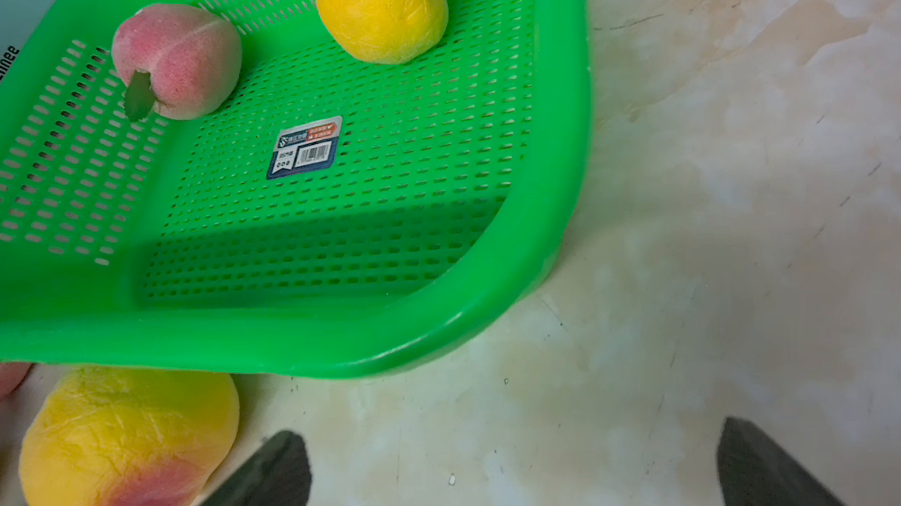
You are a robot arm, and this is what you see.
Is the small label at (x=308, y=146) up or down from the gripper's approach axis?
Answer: down
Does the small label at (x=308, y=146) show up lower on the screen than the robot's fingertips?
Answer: no
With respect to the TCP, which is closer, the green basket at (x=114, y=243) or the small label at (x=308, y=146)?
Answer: small label
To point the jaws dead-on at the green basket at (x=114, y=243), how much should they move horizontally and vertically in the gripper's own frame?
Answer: left: 26.7 cm, down: 8.5 cm
